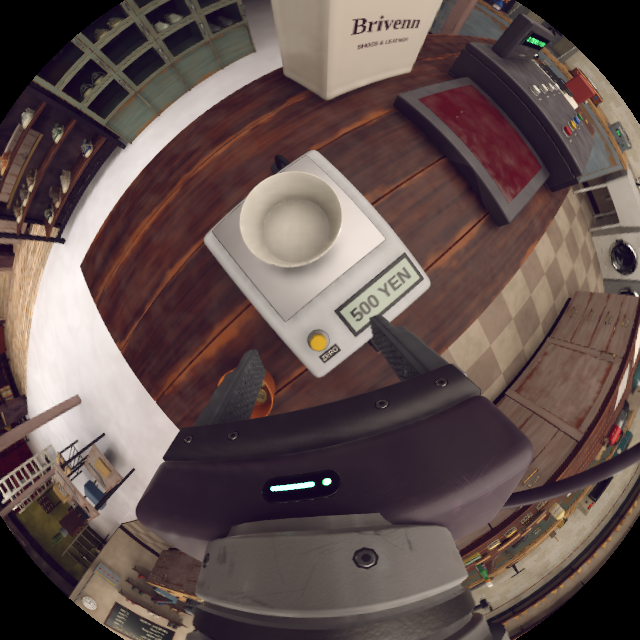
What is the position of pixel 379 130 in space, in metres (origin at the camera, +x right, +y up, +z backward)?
(0.108, 0.343, -0.298)

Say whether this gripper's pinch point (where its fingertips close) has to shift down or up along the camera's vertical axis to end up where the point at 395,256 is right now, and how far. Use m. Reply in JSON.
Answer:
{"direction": "up", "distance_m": 0.096}

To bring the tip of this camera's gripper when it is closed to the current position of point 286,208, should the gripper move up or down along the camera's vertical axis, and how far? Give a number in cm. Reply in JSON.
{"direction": "up", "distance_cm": 14.8}

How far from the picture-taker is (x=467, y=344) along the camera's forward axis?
4.173 feet

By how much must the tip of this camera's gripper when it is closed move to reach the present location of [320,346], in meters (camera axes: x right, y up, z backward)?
(0.004, -0.007, -0.061)

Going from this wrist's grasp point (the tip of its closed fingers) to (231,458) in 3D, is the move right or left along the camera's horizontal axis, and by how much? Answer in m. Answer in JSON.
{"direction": "left", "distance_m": 0.023}

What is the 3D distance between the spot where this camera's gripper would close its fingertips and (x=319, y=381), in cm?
18.9

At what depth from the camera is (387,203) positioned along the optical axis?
0.32 m

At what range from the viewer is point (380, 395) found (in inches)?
2.69

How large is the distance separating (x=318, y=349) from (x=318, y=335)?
16 millimetres

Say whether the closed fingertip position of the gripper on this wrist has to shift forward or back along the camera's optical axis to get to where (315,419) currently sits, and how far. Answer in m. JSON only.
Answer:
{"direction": "back", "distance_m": 0.118}

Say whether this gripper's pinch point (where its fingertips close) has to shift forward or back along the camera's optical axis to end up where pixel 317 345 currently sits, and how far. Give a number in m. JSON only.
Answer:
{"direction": "forward", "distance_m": 0.061}

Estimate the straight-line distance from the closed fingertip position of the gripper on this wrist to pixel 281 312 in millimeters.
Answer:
82

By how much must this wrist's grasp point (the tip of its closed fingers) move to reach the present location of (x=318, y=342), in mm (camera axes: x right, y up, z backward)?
(2, -3, -60)

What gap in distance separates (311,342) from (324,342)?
0.01 meters

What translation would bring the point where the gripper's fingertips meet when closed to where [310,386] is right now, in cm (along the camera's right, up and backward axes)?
(-1.2, -8.7, -17.3)

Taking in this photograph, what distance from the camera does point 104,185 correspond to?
1.09 m

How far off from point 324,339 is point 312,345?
0.01m

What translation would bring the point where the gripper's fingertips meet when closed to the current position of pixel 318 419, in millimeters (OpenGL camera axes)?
(3, -9, 119)

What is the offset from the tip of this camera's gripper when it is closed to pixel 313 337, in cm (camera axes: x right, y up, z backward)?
(-0.3, 0.3, -6.0)
